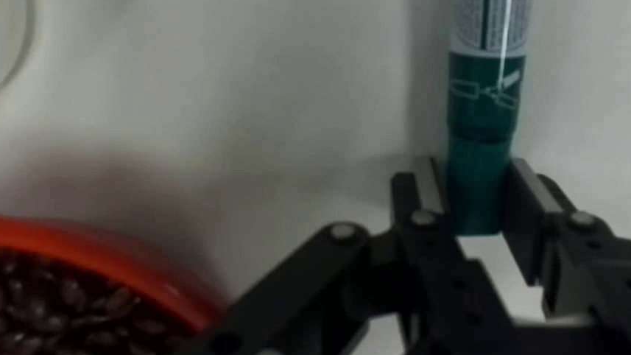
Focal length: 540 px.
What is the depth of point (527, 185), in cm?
15.0
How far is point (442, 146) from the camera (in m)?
0.163
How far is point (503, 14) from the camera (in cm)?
13.3
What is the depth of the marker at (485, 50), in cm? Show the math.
Real size ≈ 1.9 cm
Edge pixels: (450, 49), (525, 52)
Apparent size = √((525 − 450)² + (52 − 49)²) = 75 px
Distance = focal length × real size ÷ apparent size = 540 × 1.9 ÷ 75 = 13.7 cm
